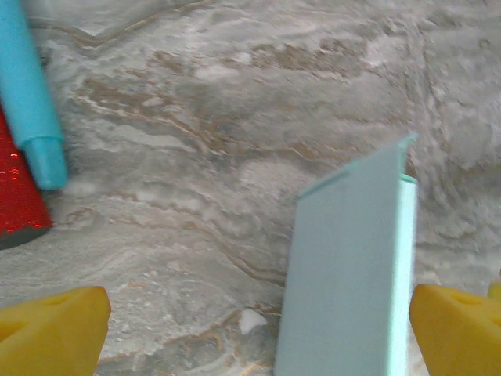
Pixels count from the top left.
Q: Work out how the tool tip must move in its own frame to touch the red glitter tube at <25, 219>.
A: Go 16.1 cm to the left, 3.8 cm down and 10.9 cm forward.
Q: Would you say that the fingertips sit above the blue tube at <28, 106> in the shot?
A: No.
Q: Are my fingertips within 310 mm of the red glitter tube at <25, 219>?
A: yes
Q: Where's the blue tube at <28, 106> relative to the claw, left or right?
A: It's left for the blue tube at <28, 106>.
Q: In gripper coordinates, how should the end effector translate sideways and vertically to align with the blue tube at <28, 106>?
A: To line the gripper up with the blue tube at <28, 106> in its own frame, it should move 17.3 cm to the left and 2.9 cm up.
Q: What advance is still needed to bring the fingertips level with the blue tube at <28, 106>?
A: 16.2 cm more.
